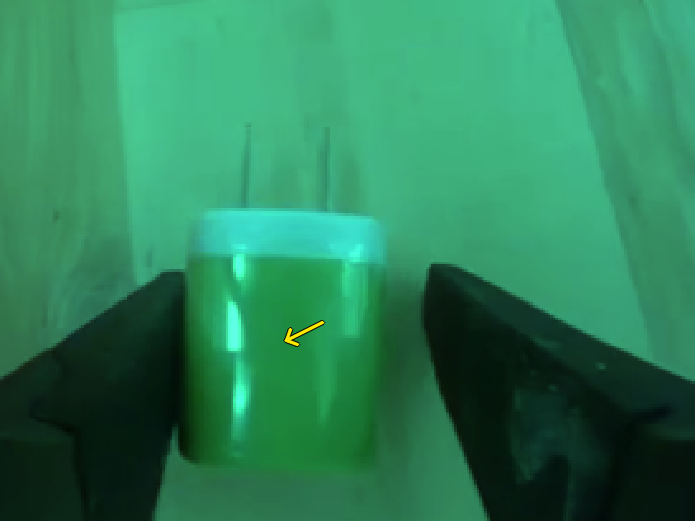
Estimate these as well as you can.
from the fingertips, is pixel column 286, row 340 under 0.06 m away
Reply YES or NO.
YES
